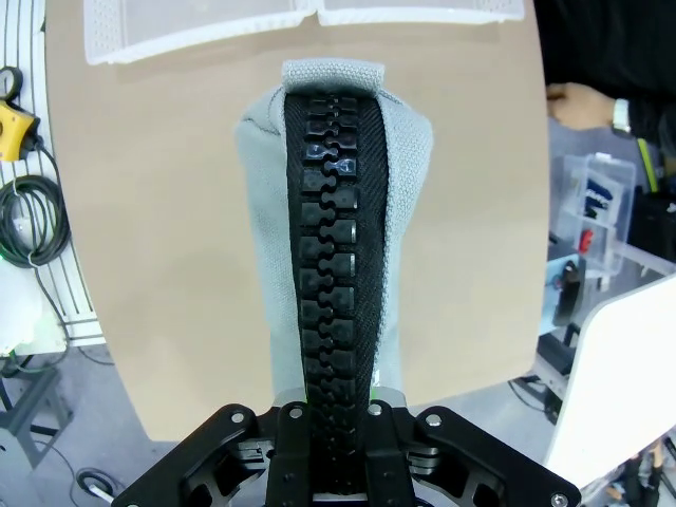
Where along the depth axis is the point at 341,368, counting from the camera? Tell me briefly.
It's roughly 8.9 cm from the lens.
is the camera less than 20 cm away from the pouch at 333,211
Yes
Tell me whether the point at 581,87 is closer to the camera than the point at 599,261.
Yes
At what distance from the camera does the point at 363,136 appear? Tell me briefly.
About 8.7 cm.
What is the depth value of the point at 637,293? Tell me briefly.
Maybe 54.6 cm.
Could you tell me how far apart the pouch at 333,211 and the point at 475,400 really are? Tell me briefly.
They're about 177.1 cm apart.
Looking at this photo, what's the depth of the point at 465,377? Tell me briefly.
Approximately 52.2 cm.
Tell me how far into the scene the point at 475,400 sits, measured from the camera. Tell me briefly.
Estimated at 160.5 cm.
